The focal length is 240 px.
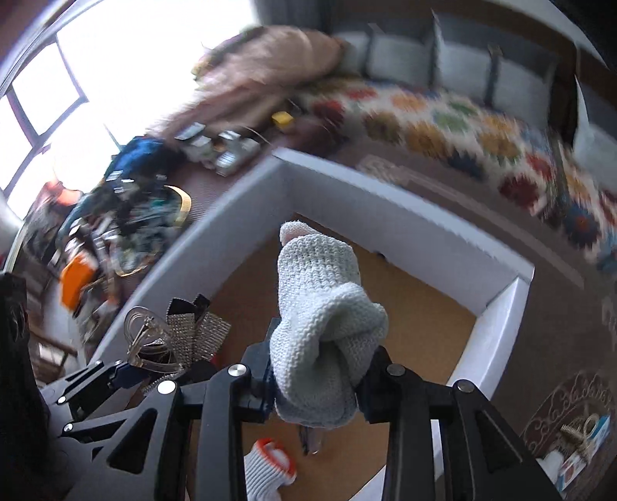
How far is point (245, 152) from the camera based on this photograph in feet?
1.85

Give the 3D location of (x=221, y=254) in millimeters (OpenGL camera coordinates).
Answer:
(-109, 12, -271)

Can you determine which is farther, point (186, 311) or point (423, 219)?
point (423, 219)

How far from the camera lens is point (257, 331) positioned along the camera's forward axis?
0.26 metres

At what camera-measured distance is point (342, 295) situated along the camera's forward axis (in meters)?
0.08

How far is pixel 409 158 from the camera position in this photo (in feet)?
1.22

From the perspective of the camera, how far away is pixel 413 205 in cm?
18.9

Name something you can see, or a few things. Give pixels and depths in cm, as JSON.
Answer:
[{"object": "orange cuff", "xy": [263, 446], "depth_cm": 17.7}, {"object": "bunched white knit glove", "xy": [320, 320], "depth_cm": 7.5}, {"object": "white-walled cardboard box", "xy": [386, 216], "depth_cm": 21.8}]

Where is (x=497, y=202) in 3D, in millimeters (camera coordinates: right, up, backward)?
(304, 102, -294)

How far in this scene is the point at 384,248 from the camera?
259mm

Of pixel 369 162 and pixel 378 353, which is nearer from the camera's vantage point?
pixel 378 353

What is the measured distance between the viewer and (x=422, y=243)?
0.685 feet

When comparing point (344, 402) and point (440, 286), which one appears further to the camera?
point (440, 286)

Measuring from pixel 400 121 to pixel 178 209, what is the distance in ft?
2.12

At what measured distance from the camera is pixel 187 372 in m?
0.12

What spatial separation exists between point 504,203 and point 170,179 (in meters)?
0.87

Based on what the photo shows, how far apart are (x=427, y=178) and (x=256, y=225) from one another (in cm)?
28.1

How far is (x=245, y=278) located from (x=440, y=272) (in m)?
0.23
